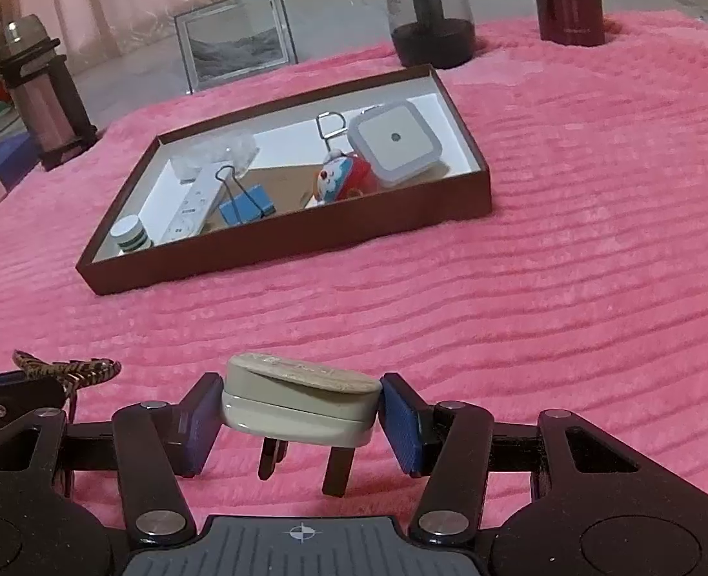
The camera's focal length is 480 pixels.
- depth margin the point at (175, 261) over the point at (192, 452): 26.5 centimeters.
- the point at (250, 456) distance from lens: 23.7 centimeters.
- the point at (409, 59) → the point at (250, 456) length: 59.5 centimeters.
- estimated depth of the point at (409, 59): 63.9 centimeters.
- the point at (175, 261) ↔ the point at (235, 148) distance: 17.0 centimeters.
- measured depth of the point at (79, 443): 7.8 centimeters.
